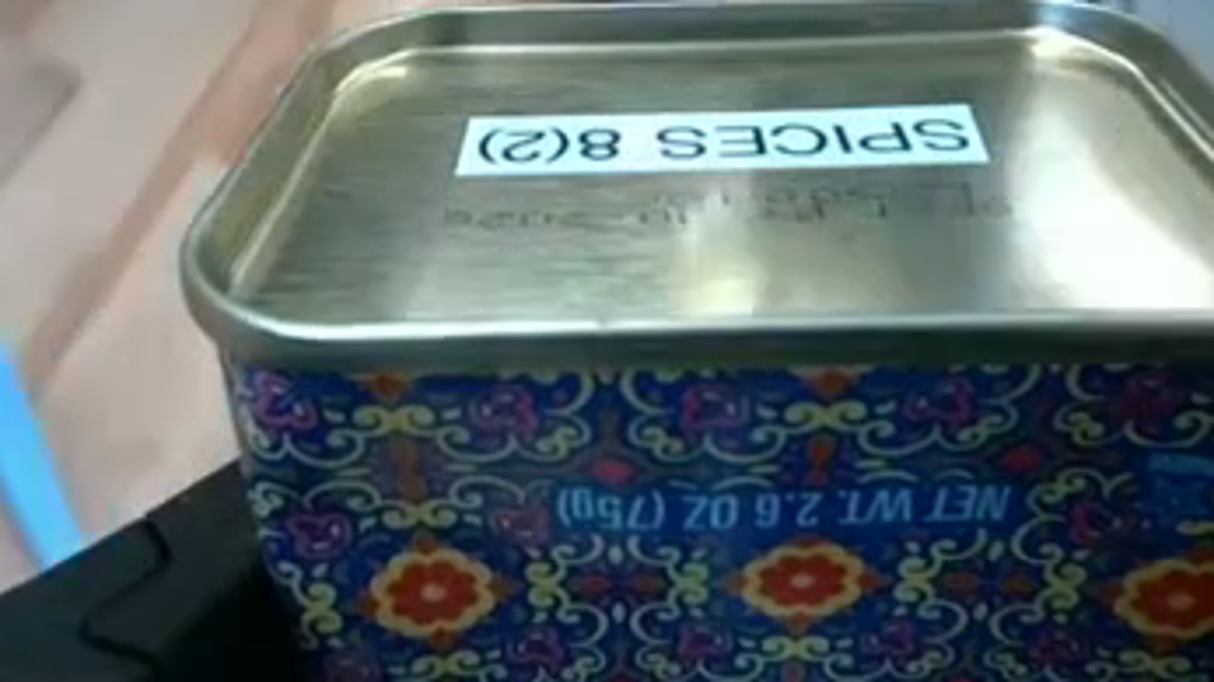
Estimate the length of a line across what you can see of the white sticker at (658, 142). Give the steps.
Real span ≈ 3.4 cm
Opposite edges: (462, 147), (977, 134)
Span in the image = √((977 − 462)² + (147 − 134)²) = 515 px
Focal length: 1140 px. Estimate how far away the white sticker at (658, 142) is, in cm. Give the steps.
Depth = focal length × real span / span in the image = 1140 × 3.4 / 515 = 7.5 cm
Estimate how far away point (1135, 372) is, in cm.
5.9
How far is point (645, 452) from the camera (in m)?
0.061
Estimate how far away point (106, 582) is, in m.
0.066
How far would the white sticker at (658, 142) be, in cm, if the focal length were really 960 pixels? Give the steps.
Depth = focal length × real span / span in the image = 960 × 3.4 / 515 = 6.3 cm
